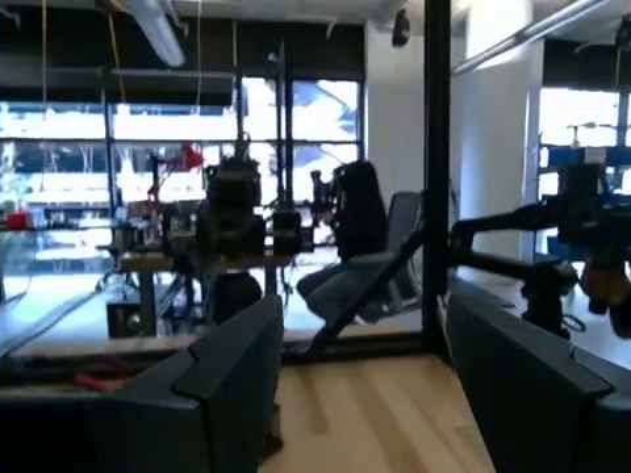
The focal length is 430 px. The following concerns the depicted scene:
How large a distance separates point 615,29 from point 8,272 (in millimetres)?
6297

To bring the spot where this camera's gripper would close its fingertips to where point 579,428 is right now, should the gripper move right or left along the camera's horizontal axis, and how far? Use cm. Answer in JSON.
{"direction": "right", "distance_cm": 2.3}

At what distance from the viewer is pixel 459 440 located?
51.1 cm

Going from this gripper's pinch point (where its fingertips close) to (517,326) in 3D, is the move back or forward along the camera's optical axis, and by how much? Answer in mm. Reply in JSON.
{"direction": "back", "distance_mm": 27}

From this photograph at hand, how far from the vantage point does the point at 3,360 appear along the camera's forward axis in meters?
0.743

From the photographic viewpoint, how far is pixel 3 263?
12.699 feet

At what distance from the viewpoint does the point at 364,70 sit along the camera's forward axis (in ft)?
13.903

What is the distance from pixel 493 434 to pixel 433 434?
1.665 feet

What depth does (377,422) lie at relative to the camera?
0.561m

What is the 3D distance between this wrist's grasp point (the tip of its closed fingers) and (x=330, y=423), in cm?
50.7

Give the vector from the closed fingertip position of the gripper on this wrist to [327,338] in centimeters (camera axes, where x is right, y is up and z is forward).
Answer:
(0.9, -16.5, 66.4)

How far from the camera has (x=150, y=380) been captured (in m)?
0.064

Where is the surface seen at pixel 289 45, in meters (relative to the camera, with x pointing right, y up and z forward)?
(-0.249, 1.878, 4.190)

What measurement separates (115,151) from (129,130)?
238 mm

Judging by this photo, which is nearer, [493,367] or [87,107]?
[493,367]

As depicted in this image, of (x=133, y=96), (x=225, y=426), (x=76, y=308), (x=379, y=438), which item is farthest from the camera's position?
(x=133, y=96)

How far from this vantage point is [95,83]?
3.990 m

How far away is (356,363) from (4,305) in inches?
155.44

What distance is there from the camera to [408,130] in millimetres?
4261

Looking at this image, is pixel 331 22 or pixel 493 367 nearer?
pixel 493 367

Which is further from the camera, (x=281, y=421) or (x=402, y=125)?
(x=402, y=125)

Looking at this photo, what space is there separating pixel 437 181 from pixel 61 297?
3.962m

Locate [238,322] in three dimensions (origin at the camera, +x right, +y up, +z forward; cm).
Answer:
(-1.6, -1.8, 8.8)

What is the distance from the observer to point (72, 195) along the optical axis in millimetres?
3958

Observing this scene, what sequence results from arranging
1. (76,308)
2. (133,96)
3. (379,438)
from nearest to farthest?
1. (379,438)
2. (76,308)
3. (133,96)

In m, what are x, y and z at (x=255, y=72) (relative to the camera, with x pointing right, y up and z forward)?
(-0.577, 1.586, 4.148)

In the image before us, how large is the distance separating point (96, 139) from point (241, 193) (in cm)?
396.9
